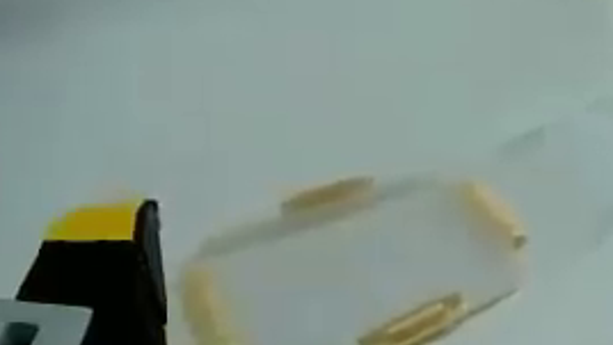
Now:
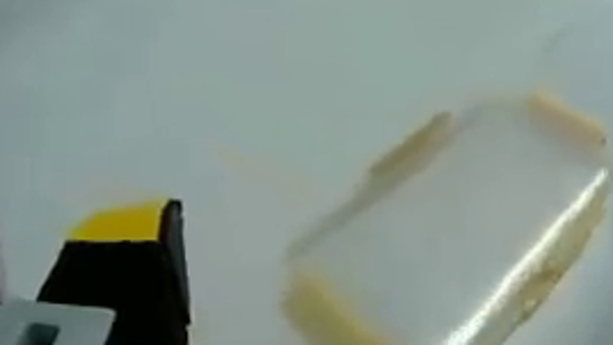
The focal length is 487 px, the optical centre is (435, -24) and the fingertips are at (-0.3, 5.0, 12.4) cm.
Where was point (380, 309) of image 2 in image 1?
[246, 319]
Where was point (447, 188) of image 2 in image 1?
[349, 242]
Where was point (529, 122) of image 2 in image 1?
[454, 208]
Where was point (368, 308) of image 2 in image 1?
[237, 314]
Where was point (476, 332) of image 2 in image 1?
out of view
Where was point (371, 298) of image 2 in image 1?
[245, 306]
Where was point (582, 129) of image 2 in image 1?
[501, 228]
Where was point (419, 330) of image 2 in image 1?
out of view
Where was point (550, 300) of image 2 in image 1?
out of view
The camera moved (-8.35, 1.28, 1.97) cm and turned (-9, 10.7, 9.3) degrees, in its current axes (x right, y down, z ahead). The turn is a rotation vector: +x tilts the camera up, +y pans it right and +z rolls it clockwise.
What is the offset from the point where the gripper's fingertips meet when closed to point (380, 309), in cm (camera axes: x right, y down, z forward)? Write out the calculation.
Match in image 1: (246, 319)
Lens distortion: too large to triangulate
Depth by eye ~ 18.5 cm
Right of the camera ~ -2.5 cm
Down from the camera ~ 15.3 cm
From the fingertips = (right, down, depth) - fingertips = (-2.5, 15.3, 18.5) - (-0.3, 5.0, 12.4) = (-2.2, 10.3, 6.1) cm
Would the fingertips close on that exact spot? no
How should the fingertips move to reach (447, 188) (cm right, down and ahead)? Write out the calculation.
Match in image 1: (349, 242)
Lens distortion: significant, but it mostly cancels in the depth
Without the rotation = (349, 242) rotated by (9, -10.7, -9.3) degrees = (299, 176)
Disparity in x = 299 - 447 = -148 px
Pixels from centre = 299 - 435 = -136 px
Depth = (focal length * move right - pixels from centre * move ahead) / disparity = (487 * (-8.35) - (-136) * 1.97) / (-148) = (-4066.45 - (-267.92)) / (-148) = -3798.53 / (-148) = 25.7 cm
Right of the camera ~ 0.7 cm
Down from the camera ~ 12.0 cm
From the fingertips = (right, down, depth) - fingertips = (0.7, 12.0, 25.7) - (-0.3, 5.0, 12.4) = (1.0, 7.0, 13.3) cm
Would the fingertips close on that exact spot? no
